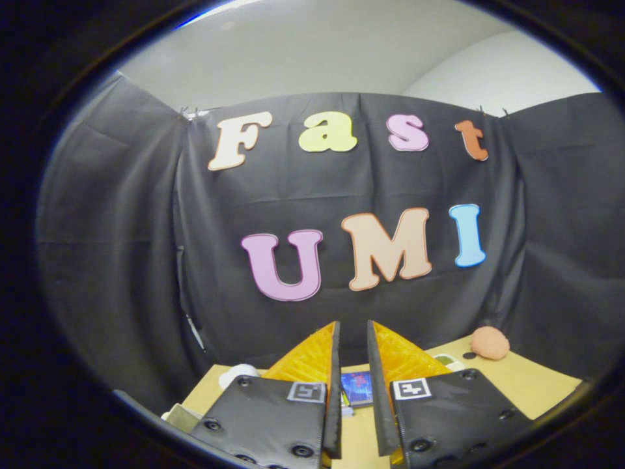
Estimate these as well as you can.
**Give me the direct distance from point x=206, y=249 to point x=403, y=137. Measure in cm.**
Estimated: 102.9 centimetres.

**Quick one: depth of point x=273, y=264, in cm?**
I'd estimate 81.5 centimetres.

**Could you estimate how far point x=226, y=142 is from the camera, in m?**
0.831 metres from the camera.

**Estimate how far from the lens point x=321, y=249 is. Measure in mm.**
Approximately 806 millimetres.

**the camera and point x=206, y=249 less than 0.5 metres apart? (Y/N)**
N

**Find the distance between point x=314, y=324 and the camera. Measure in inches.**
Its depth is about 31.2 inches.

